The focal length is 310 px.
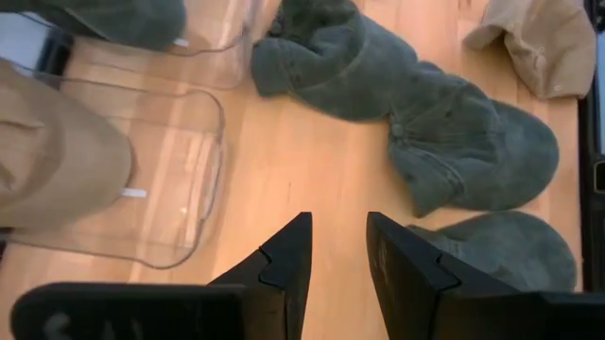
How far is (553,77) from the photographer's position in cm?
42.5

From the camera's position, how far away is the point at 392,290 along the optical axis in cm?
7.6

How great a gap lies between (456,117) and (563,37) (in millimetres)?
192

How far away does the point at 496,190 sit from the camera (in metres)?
0.39

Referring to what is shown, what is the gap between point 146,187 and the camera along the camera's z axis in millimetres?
377

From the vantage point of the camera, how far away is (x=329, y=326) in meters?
0.37

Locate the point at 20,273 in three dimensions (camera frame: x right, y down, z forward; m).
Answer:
(-0.324, 0.114, 0.344)

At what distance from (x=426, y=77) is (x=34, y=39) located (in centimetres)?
50.0

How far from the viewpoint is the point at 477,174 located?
0.36m

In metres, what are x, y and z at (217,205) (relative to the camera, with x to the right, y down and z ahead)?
(-0.109, 0.040, 0.381)

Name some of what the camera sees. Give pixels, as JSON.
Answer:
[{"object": "tan cap", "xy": [57, 155]}]

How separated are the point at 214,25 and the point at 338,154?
252 mm

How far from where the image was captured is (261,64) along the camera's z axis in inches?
14.53

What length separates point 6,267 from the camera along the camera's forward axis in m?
0.34

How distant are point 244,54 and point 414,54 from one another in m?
0.23
